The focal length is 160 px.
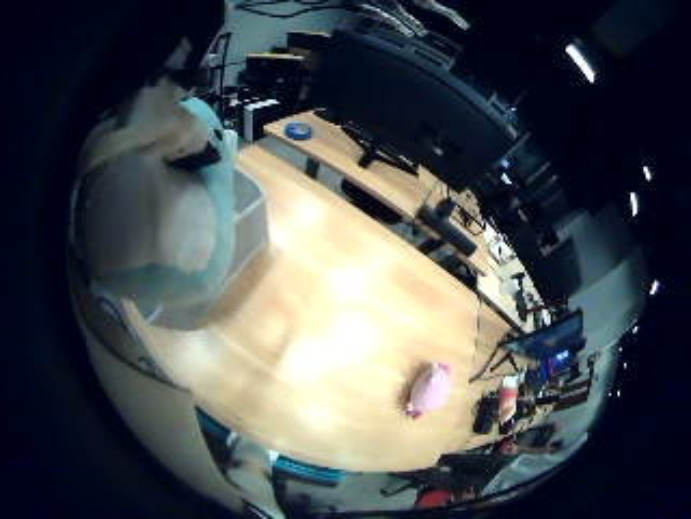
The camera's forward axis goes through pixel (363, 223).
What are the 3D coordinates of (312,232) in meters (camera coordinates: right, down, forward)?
(-0.145, -0.022, 0.471)

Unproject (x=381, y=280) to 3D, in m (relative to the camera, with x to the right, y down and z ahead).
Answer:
(0.061, 0.121, 0.483)

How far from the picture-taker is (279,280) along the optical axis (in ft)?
1.215

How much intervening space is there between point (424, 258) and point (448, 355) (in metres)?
0.365

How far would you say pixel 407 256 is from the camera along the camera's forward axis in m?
0.571

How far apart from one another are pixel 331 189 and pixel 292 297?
1.468 metres

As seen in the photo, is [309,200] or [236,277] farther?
[309,200]

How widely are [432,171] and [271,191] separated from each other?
626mm

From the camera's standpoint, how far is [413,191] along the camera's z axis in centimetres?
68.8

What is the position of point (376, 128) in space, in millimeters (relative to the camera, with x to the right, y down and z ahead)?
(63, -445, 571)

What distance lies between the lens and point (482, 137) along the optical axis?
43.2cm

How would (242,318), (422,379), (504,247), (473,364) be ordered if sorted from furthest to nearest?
1. (504,247)
2. (473,364)
3. (422,379)
4. (242,318)

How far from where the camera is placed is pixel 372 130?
583 mm

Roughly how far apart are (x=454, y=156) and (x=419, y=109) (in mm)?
223

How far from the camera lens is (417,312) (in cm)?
47.5

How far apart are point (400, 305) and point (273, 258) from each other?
38.6 cm

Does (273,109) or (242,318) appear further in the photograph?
(273,109)

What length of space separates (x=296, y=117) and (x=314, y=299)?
0.846 metres

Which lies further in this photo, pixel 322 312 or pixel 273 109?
pixel 273 109

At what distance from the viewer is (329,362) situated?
0.319 meters

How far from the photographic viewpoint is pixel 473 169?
533mm

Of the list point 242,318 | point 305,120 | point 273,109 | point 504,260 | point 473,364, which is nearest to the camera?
point 242,318

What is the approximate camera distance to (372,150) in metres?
0.575
